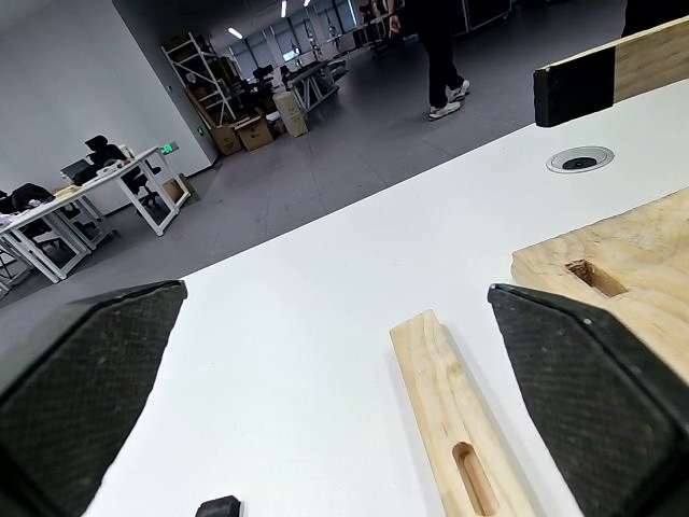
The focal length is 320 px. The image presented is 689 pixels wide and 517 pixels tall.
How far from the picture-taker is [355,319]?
0.956ft

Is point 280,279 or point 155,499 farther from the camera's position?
point 280,279

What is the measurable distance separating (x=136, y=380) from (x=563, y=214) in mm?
339

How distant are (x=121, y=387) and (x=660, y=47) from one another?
0.22 metres

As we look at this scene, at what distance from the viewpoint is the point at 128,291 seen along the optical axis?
0.07m

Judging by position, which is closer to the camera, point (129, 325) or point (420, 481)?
point (129, 325)

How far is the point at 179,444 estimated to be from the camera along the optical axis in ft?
0.85

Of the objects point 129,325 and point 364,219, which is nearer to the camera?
point 129,325

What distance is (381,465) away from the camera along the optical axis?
190 mm

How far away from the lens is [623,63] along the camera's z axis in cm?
13.4

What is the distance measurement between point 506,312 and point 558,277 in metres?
0.16

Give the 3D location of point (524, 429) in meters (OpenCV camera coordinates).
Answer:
(0.098, 0.083, 0.177)

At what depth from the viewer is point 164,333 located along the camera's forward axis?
0.275ft

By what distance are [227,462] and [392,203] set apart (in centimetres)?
33.9

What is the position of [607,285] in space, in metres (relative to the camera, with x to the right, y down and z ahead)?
(0.162, 0.006, 0.201)

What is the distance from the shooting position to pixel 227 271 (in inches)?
17.97

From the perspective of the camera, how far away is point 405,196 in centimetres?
43.4
